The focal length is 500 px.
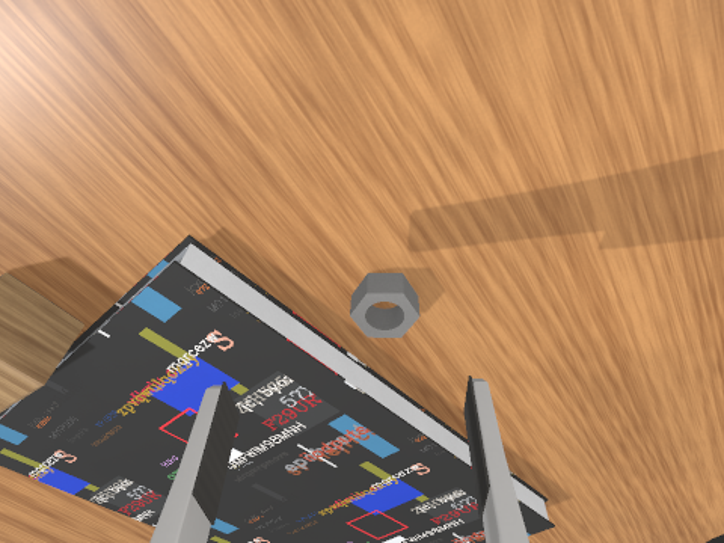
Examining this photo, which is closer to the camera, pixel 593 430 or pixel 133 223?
pixel 133 223

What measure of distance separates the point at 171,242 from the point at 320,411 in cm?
7.9

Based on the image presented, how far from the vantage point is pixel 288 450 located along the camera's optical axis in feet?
0.659

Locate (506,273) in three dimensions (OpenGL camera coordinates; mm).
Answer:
(46, -1, -158)

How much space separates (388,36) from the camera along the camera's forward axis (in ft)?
0.383

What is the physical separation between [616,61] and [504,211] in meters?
0.047

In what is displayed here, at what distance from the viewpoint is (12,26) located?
12.0 cm

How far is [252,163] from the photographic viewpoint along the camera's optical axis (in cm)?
13.9

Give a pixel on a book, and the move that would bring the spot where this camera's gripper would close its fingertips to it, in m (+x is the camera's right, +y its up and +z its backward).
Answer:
[293, 433], offset (-0.023, -0.033, -0.078)

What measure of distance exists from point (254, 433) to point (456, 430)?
0.275 ft

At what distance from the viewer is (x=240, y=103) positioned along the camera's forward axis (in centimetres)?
12.8

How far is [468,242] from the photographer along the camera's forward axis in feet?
0.497

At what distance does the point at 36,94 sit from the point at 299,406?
0.401ft

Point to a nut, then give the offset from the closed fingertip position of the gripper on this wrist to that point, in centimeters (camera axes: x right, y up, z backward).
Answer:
[385, 317], offset (1.1, 1.4, -5.1)

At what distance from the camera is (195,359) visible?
6.66 inches

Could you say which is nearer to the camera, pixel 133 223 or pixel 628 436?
pixel 133 223

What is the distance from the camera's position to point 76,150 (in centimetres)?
13.9

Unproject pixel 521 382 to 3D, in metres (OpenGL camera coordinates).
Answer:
(0.062, -0.043, -0.191)
